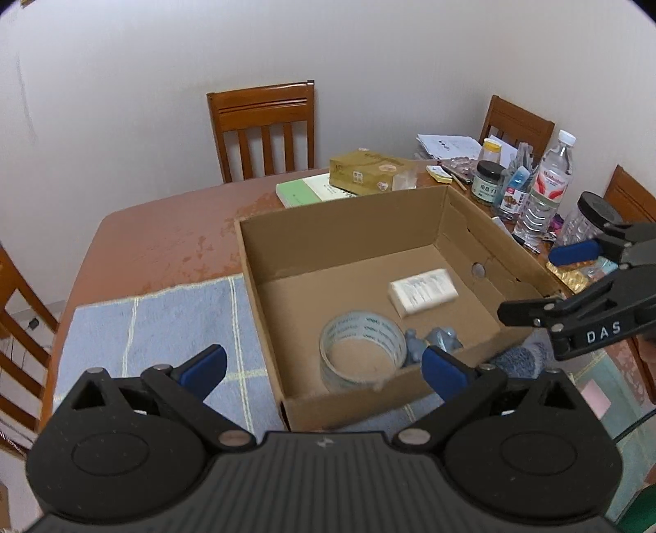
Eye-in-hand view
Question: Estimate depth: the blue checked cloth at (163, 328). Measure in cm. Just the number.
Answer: 30.6

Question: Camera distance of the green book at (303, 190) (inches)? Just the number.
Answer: 19.3

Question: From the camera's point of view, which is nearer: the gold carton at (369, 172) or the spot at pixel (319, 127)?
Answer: gold carton at (369, 172)

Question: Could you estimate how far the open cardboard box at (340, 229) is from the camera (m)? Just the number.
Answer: 0.339

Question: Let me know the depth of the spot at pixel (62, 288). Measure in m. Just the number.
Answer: 1.037

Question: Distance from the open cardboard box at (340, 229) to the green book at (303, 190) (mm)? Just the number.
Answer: 185

